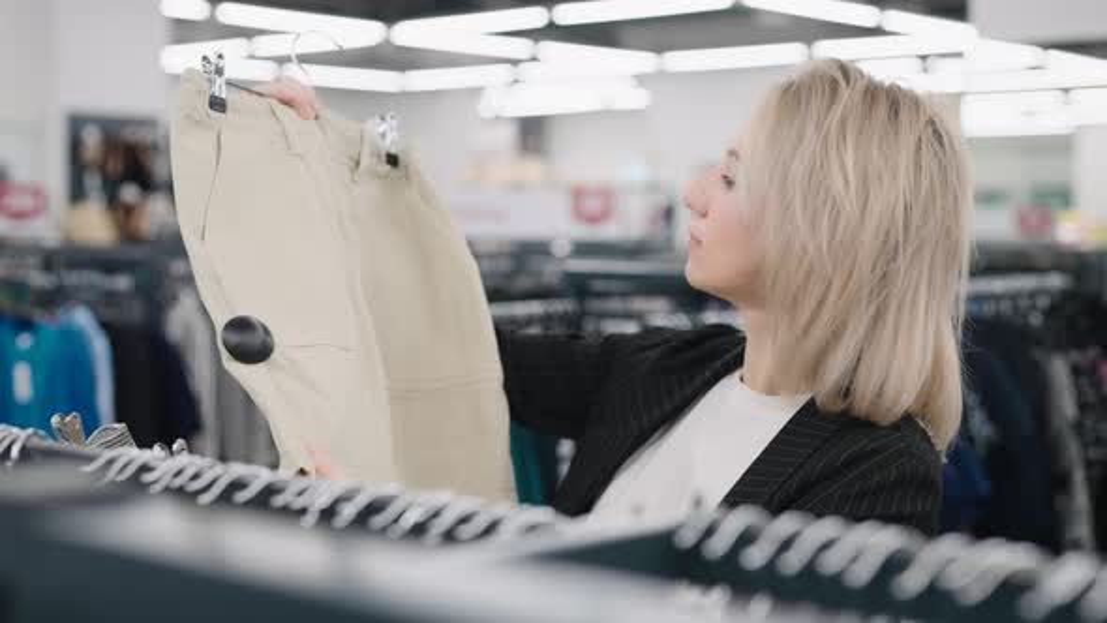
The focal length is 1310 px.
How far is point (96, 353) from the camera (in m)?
3.852
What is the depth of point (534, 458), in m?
2.629
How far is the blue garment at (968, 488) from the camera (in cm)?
321.9
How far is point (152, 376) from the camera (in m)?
3.969
